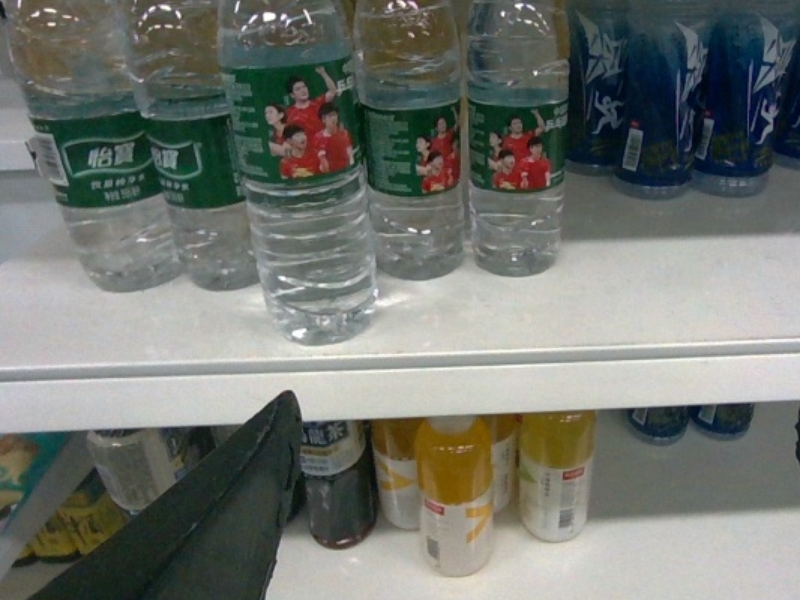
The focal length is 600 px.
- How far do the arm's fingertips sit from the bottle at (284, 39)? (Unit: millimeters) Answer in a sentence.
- From the end effector fingertips to the bottle at (284, 39) it is 227 mm.
